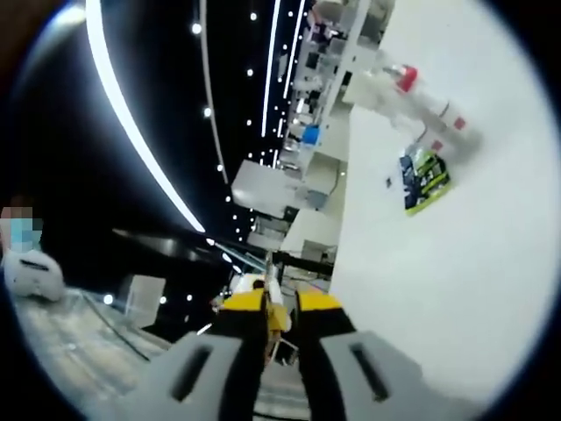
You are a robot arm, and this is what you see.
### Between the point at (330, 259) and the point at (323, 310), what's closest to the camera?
the point at (323, 310)

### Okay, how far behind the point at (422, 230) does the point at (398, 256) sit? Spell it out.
two inches

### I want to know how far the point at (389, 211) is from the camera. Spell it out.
fourteen inches

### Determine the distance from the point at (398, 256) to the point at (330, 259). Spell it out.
eighty inches

